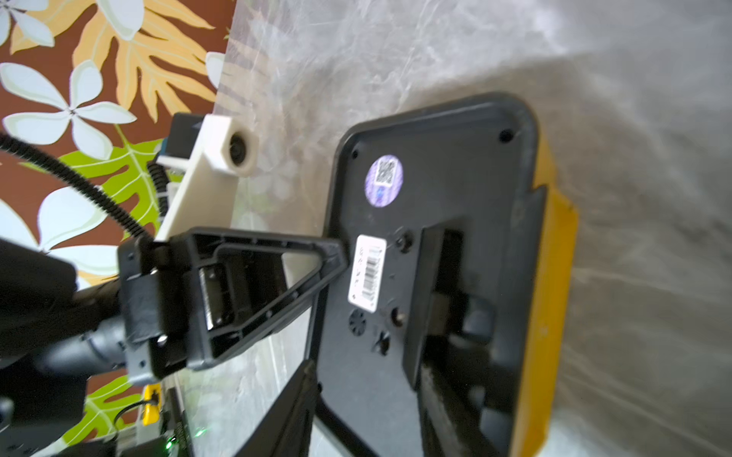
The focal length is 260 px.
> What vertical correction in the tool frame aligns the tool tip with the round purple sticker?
Up 2.0 in.
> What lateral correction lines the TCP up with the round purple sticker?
Right 0.4 in.
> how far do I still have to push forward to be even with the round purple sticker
Approximately 2.4 in.
